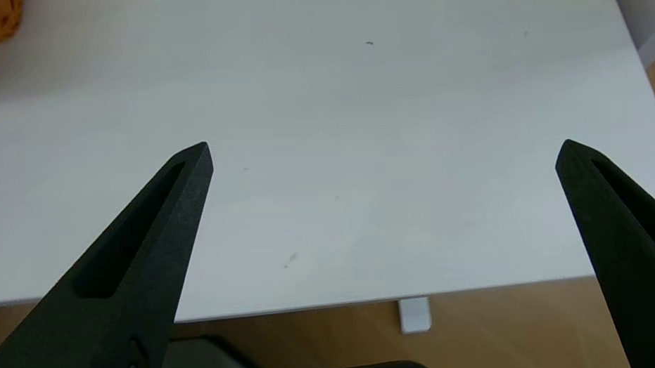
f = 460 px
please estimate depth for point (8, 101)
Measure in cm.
About 37.8cm.

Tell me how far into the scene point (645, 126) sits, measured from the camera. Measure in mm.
About 358mm.

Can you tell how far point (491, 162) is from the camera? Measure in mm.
About 349mm.

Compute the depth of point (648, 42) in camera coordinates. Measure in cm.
About 35.9cm.

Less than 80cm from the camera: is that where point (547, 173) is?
Yes.

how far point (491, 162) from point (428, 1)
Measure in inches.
About 6.6in.

